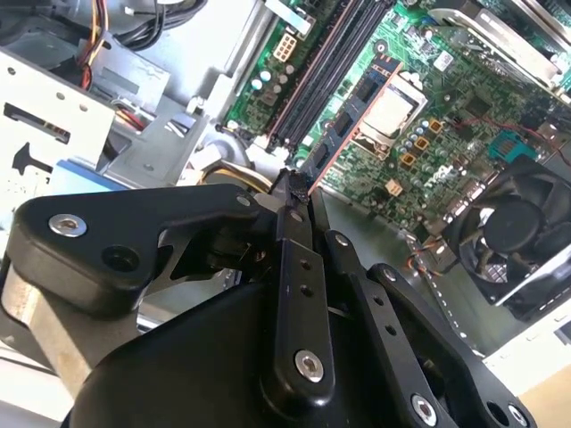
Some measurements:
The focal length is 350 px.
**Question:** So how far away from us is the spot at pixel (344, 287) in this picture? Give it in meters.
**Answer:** Approx. 0.100 m

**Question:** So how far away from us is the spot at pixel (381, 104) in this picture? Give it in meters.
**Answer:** Approx. 0.302 m

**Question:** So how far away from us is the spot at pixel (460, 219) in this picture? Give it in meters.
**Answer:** Approx. 0.309 m

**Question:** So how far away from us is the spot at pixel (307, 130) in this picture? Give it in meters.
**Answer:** Approx. 0.311 m

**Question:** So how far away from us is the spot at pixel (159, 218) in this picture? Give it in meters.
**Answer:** Approx. 0.085 m

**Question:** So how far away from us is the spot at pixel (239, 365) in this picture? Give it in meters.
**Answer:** Approx. 0.065 m

